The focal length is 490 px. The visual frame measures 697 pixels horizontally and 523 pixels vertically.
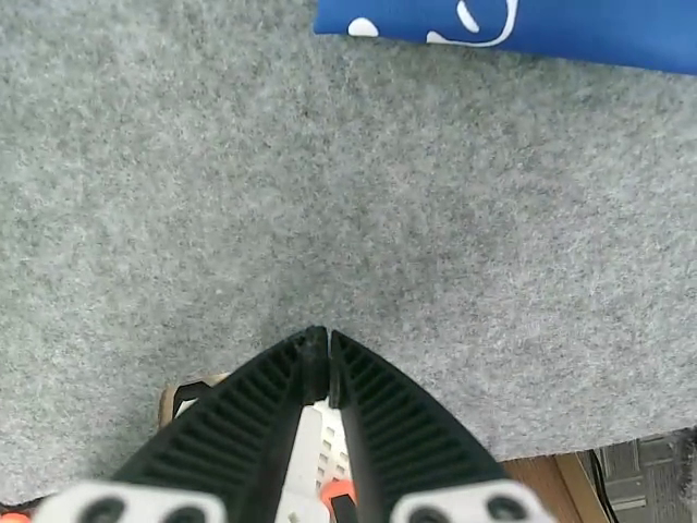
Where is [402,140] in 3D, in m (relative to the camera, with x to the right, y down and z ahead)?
(0.017, -0.047, 0.188)

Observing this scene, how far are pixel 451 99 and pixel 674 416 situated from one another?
19.4 centimetres

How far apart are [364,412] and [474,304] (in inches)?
5.02

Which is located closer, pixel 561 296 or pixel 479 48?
pixel 479 48

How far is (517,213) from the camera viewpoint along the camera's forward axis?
0.20 meters

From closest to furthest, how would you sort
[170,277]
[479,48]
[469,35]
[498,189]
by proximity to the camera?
[469,35]
[479,48]
[498,189]
[170,277]

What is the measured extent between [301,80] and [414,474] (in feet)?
0.47

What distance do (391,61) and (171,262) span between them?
12.4cm

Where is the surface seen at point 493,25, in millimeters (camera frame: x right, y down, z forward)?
(41, -72, 150)

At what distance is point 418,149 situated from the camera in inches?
7.46

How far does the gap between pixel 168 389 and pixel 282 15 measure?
0.18 meters

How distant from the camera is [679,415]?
0.24 metres

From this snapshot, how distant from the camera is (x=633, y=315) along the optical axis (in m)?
0.22

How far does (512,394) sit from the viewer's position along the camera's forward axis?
24.0 centimetres

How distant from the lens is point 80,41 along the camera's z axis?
177 mm

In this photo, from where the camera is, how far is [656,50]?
0.491 feet

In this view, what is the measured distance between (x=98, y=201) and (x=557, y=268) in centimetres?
19.4

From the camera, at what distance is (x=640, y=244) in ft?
0.67

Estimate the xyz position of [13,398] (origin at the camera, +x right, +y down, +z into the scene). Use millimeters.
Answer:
(-177, 70, 251)

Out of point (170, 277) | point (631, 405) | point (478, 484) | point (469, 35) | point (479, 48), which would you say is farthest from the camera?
point (631, 405)

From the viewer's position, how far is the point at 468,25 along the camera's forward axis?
0.15 meters

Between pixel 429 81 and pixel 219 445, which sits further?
pixel 429 81

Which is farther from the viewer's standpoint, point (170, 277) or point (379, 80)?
point (170, 277)
